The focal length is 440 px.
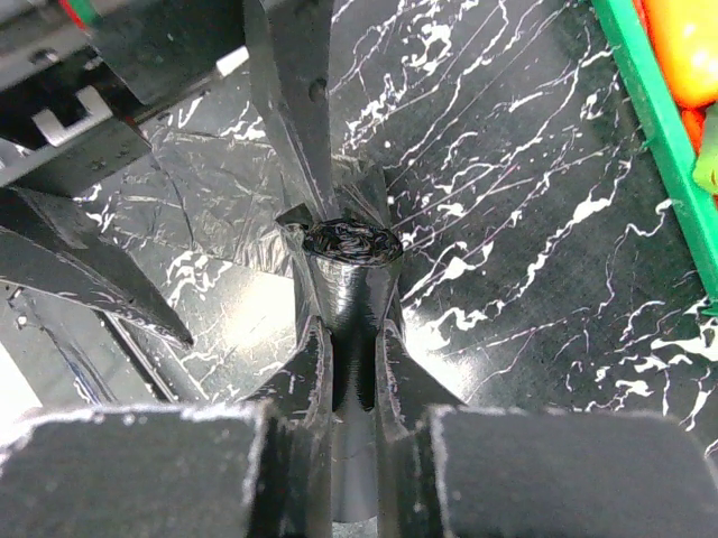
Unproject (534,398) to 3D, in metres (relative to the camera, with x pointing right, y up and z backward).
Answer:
(0.133, -0.097, -0.340)

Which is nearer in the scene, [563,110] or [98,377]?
[563,110]

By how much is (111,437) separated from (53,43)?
4.37 inches

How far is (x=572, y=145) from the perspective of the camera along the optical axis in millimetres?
339

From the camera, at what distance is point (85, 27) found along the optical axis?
0.095m

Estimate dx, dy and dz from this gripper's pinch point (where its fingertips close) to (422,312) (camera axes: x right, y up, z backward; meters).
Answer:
(0.051, -0.013, -0.218)

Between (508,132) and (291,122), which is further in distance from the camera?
(508,132)

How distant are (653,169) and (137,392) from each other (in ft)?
1.647

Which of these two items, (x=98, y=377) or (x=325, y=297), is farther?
(x=98, y=377)

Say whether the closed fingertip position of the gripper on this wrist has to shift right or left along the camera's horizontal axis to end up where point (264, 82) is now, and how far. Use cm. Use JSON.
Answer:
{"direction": "left", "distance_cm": 3.0}

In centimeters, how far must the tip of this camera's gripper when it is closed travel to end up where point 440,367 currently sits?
22.9

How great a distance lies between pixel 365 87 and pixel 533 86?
5.55 inches

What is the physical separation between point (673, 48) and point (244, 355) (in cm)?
39.6

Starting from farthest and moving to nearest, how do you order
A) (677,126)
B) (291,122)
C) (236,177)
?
(236,177) > (677,126) > (291,122)

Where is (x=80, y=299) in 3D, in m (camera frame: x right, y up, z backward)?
(-0.096, -0.009, -0.148)

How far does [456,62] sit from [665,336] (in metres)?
0.270

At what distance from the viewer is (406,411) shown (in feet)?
0.245

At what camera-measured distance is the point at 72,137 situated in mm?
127

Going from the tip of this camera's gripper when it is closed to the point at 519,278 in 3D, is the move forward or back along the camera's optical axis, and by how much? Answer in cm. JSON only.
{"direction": "forward", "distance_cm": 19.7}

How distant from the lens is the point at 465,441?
39mm

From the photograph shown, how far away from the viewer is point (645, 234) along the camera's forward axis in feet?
1.059

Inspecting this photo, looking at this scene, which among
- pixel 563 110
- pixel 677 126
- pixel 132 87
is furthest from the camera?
pixel 563 110

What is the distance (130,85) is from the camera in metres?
0.117

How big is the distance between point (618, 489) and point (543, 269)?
1.097ft

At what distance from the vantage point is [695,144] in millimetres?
267

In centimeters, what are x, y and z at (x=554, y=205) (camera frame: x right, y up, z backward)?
(14.9, 5.3, -34.1)

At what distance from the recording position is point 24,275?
0.427 ft
